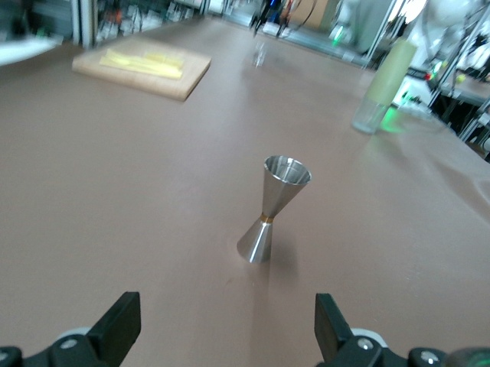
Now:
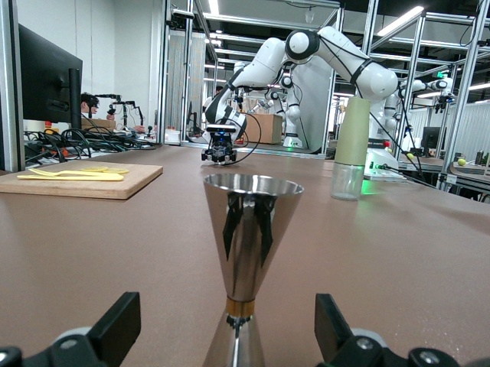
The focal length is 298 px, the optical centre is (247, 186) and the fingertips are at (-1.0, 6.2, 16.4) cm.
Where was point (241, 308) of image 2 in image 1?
[267, 220]
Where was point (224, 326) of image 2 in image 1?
[257, 224]
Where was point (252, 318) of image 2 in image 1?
[271, 224]
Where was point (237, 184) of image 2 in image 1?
[278, 170]
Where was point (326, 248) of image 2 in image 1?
[327, 178]
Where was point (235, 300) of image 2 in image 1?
[265, 215]
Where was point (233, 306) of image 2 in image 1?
[263, 218]
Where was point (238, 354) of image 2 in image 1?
[259, 241]
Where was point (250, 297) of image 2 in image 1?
[273, 215]
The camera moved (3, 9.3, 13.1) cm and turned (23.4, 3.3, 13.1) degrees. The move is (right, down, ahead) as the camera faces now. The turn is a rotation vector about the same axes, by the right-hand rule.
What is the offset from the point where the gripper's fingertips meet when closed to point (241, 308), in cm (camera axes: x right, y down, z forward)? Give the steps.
Match in image 1: (267, 220)
Lens distortion: small
Without the rotation = (267, 220) rotated by (-23.4, -3.3, -13.1) degrees = (275, 351)
Shift in y = 351 - 308 = 43 px
Pixels from centre = 351 - 186 = 165 px
Depth = (focal length * move down - pixels from centre * move ahead) / shift = (298 * 9.3 - 165 * 13.1) / 43 = (2771.4 - 2161.5) / 43 = 609.9 / 43 = 14.2 cm
Right of the camera = (x - centre x) * depth / focal length = (241 - 247) * 14.2 / 298 = -0.3 cm
Down from the camera = (y - centre y) * depth / focal length = (308 - 186) * 14.2 / 298 = 5.8 cm
Offset = (right, down, depth) - fingertips = (-0.3, 5.8, 14.2) - (-1.0, 6.2, 16.4) = (0.7, -0.4, -2.2) cm
Would the fingertips close on that exact spot? yes
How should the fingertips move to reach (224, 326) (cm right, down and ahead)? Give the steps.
Match in image 1: (257, 224)
Lens distortion: small
Without the rotation = (257, 224) rotated by (-23.4, -3.3, -13.1) degrees = (265, 359)
Shift in x = 265 - 224 = 41 px
Pixels from centre = 265 - 247 = 18 px
Depth = (focal length * move right - pixels from centre * move ahead) / shift = (298 * 3 - 18 * 13.1) / 41 = (894 - 235.8) / 41 = 658.2 / 41 = 16.1 cm
Right of the camera = (x - centre x) * depth / focal length = (224 - 247) * 16.1 / 298 = -1.2 cm
Down from the camera = (y - centre y) * depth / focal length = (326 - 186) * 16.1 / 298 = 7.6 cm
Offset = (right, down, depth) - fingertips = (-1.2, 7.6, 16.1) - (-1.0, 6.2, 16.4) = (-0.2, 1.4, -0.3) cm
Would the fingertips close on that exact spot? maybe
